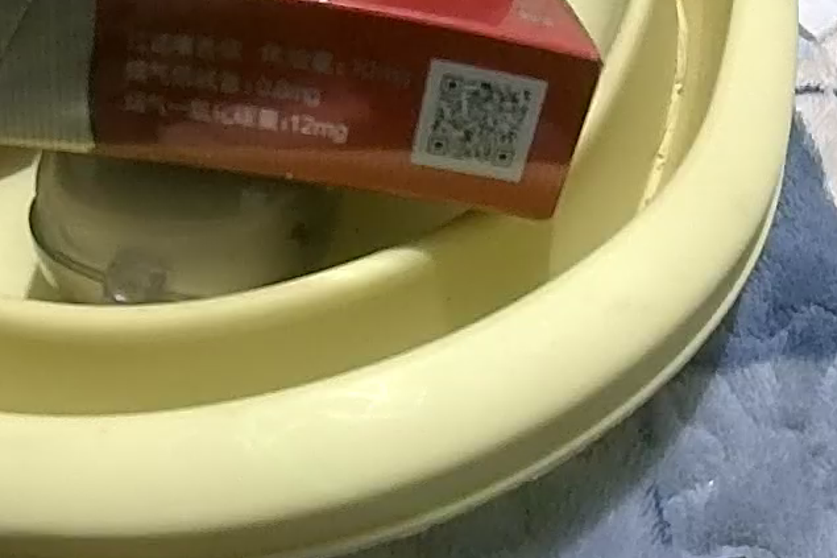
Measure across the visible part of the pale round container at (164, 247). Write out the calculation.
Physical size ≈ 4.2 cm
Edge pixels: (29, 225), (330, 248)
Apparent size = √((330 − 29)² + (248 − 225)²) = 302 px
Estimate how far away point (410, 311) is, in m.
0.098
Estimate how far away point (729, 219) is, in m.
0.090
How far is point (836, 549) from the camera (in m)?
0.099
